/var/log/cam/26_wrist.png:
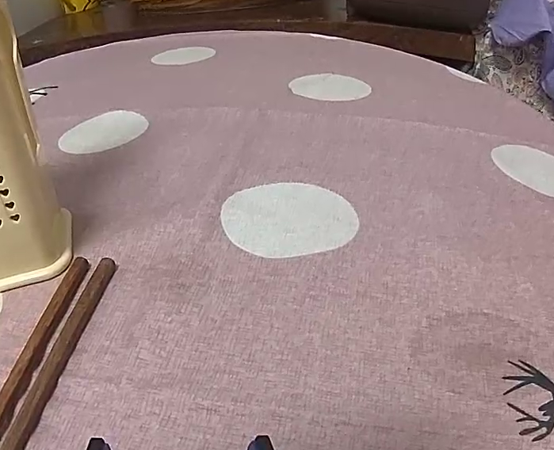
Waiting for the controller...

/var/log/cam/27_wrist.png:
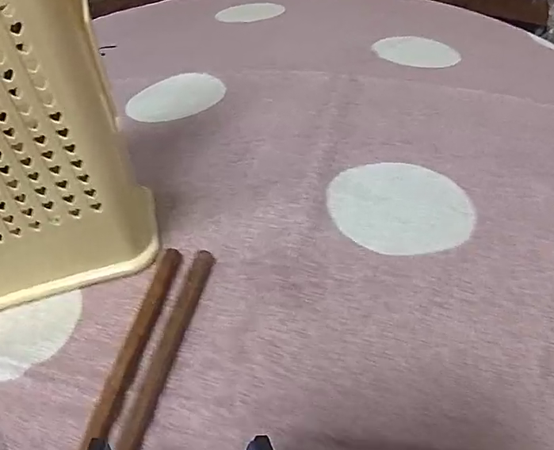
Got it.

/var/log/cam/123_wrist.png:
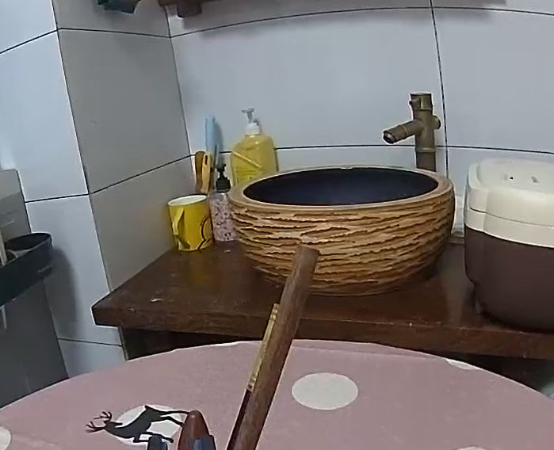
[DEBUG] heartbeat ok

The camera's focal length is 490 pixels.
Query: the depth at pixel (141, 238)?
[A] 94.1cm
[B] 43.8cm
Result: [A] 94.1cm
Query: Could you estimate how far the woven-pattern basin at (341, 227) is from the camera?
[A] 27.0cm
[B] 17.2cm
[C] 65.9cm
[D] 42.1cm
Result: [C] 65.9cm
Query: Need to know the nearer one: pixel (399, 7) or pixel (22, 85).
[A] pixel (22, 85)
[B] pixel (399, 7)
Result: [A] pixel (22, 85)
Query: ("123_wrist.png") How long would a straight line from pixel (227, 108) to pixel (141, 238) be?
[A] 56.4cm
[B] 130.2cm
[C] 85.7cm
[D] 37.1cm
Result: [D] 37.1cm
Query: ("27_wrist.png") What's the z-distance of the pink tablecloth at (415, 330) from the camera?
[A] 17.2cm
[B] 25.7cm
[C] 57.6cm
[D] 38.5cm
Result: [A] 17.2cm
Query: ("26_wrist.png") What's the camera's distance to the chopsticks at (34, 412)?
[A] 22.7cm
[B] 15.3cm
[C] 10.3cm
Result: [B] 15.3cm
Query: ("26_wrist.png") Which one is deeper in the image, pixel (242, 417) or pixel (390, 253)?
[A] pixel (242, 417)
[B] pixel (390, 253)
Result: [B] pixel (390, 253)
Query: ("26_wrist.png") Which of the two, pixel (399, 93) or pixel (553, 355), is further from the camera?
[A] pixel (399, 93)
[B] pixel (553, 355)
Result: [A] pixel (399, 93)
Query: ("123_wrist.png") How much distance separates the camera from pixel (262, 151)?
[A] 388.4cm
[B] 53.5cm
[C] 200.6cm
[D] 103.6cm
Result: [D] 103.6cm
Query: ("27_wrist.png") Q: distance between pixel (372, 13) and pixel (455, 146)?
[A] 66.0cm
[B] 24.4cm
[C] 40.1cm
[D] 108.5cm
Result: [B] 24.4cm
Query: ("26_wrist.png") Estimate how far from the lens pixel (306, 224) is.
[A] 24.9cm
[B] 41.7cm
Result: [A] 24.9cm
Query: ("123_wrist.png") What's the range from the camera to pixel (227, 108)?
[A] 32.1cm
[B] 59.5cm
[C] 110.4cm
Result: [C] 110.4cm
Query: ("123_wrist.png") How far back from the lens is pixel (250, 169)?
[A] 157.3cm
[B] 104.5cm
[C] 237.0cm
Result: [B] 104.5cm
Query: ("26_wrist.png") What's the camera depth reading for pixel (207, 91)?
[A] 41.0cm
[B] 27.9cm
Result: [A] 41.0cm
